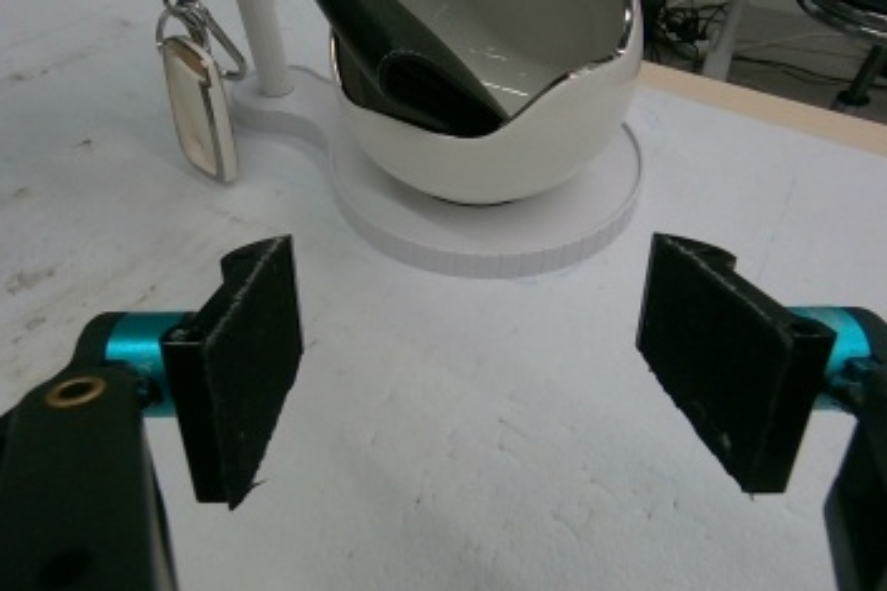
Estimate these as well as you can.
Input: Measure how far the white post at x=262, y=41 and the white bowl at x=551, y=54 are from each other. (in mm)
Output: 163mm
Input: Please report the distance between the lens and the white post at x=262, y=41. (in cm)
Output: 31.3cm
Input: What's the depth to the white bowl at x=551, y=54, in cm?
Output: 28.3cm
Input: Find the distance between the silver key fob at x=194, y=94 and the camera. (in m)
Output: 0.267m
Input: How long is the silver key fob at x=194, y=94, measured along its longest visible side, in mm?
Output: 67mm
